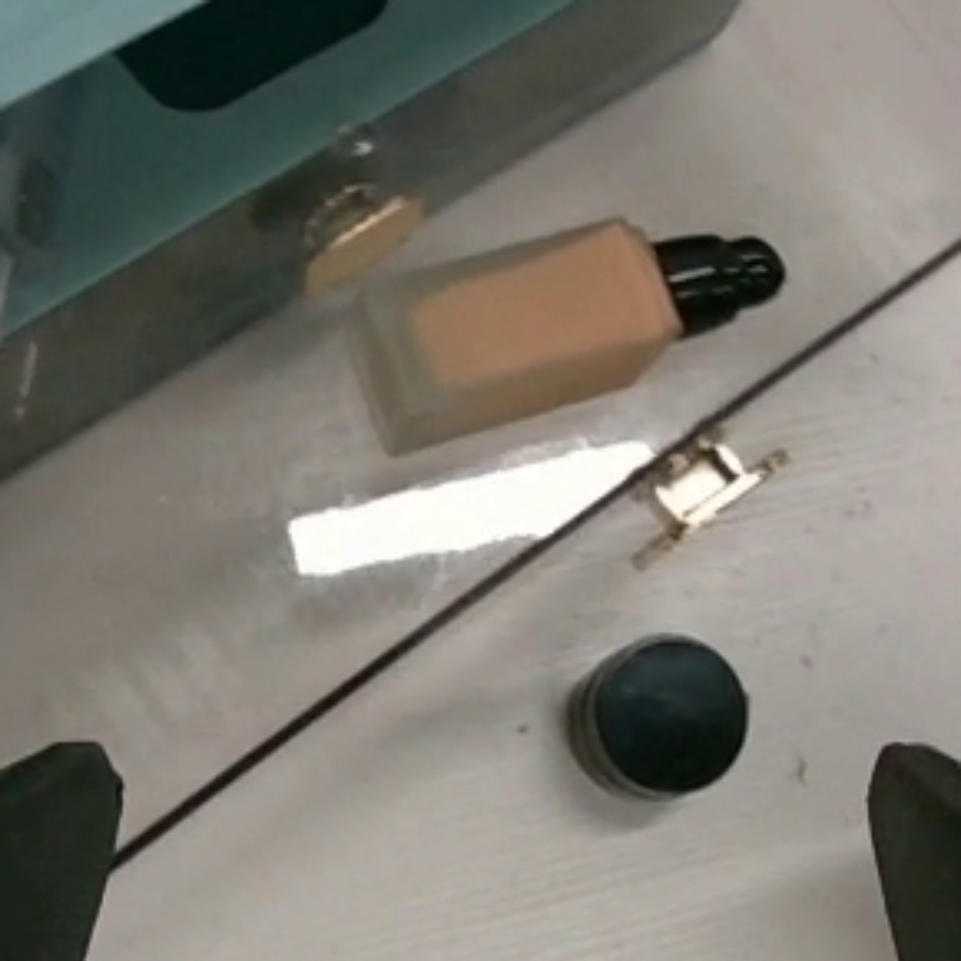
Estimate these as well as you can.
required jaw opening for the tan foundation bottle	4 centimetres.
lens-to-open drawer distance	46 centimetres.
measured distance the tan foundation bottle at (525, 336) to the open drawer at (919, 51)	27 centimetres.
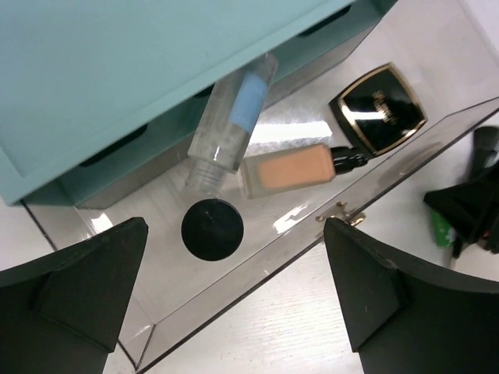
required jaw opening for the black round compact at (212, 229)	4 centimetres.
lens-to-black square compact at (378, 107) distance	26 centimetres.
measured distance the black round compact at (212, 229) to the black square compact at (378, 107)	17 centimetres.
